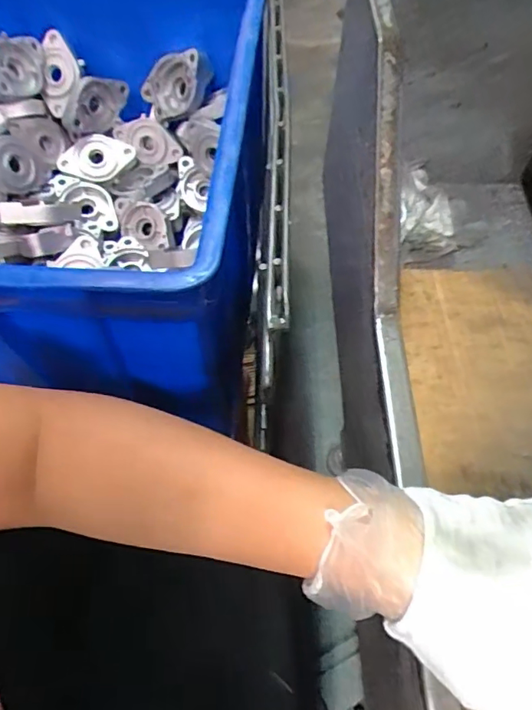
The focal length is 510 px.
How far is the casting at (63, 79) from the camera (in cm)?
64.4
